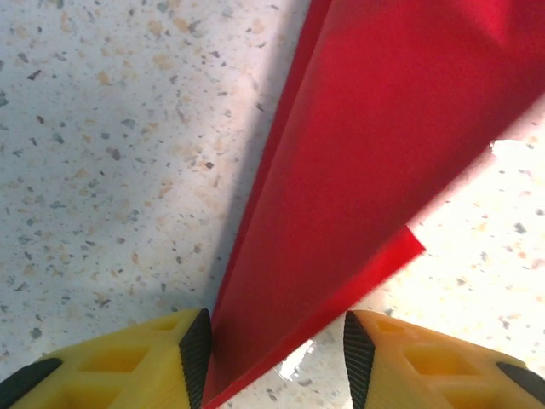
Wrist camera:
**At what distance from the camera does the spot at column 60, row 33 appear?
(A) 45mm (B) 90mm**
(B) 90mm

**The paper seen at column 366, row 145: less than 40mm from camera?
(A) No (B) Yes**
(A) No

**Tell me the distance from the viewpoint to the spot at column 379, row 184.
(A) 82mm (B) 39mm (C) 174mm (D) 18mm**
(A) 82mm

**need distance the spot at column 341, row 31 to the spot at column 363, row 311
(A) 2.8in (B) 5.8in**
(A) 2.8in

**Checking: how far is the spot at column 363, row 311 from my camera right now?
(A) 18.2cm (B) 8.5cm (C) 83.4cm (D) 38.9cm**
(B) 8.5cm

